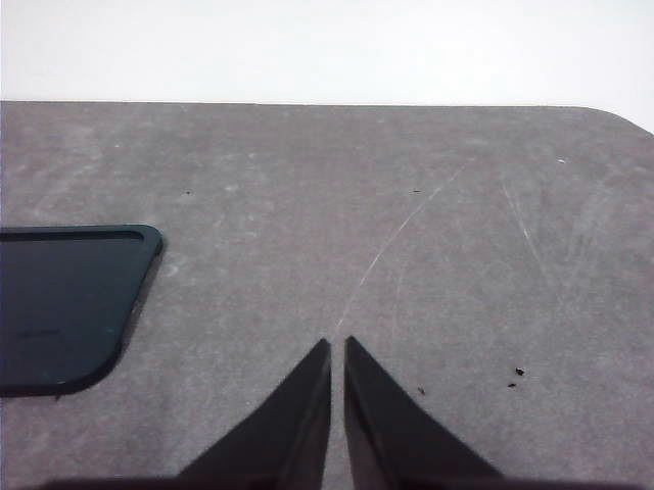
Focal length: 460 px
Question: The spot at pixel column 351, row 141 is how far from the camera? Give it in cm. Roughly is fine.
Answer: Its depth is about 58 cm.

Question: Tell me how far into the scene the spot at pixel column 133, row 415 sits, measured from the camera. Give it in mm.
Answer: Somewhere near 239 mm.

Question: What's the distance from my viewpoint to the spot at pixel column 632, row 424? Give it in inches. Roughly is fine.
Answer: Around 10 in.

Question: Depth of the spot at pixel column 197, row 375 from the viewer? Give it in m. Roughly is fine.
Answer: Roughly 0.26 m.

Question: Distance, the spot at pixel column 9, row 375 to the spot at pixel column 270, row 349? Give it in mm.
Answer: The distance is about 142 mm.

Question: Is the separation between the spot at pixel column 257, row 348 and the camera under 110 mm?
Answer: no

